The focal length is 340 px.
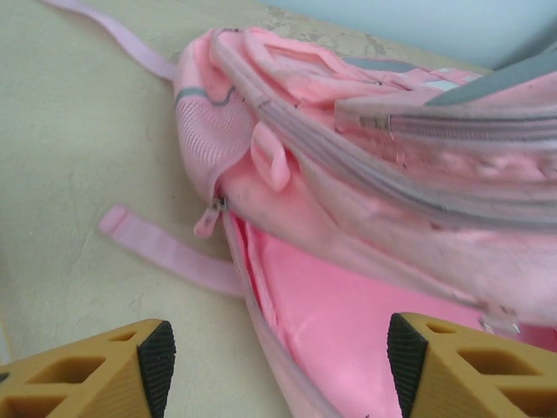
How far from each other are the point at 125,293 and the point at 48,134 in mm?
146

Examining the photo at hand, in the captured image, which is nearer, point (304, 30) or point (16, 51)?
point (16, 51)

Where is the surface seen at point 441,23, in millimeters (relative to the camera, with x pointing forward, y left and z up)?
(597, -294, 329)

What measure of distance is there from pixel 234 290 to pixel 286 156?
12.5 cm

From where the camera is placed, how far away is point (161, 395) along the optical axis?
0.087 metres

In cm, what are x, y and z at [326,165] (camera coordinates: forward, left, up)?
(20.3, -3.0, 2.6)

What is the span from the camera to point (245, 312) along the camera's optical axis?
276 mm

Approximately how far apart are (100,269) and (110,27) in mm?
255

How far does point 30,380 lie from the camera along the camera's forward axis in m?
0.063

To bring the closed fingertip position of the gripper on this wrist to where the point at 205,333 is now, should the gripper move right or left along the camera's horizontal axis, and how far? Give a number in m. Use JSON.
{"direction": "left", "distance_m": 0.055}

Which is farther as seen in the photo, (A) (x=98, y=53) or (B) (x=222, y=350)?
(A) (x=98, y=53)

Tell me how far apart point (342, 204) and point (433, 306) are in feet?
0.525

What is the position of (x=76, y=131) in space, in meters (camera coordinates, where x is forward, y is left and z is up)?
(0.285, 0.168, 0.065)

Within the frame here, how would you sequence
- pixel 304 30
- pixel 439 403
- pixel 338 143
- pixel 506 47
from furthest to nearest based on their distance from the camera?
pixel 506 47 → pixel 304 30 → pixel 338 143 → pixel 439 403

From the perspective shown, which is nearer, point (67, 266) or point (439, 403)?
point (439, 403)

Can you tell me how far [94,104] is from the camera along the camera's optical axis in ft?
0.994

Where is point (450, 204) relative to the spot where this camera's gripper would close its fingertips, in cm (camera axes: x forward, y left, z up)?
(8.4, -8.9, 3.7)

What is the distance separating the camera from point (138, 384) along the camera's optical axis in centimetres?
7.3

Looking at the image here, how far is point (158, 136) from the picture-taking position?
315 mm

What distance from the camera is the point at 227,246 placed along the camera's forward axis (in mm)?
293

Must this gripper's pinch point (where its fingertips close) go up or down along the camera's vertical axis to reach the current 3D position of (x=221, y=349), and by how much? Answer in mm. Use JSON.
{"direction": "down", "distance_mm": 71}

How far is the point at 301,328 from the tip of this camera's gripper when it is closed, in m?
0.170

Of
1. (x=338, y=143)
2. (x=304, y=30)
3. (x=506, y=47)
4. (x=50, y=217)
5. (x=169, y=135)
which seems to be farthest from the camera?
(x=506, y=47)

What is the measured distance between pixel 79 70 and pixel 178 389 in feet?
0.946

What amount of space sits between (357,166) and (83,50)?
11.54 inches

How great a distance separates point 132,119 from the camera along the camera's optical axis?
1.023 ft

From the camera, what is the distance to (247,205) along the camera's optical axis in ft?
0.777
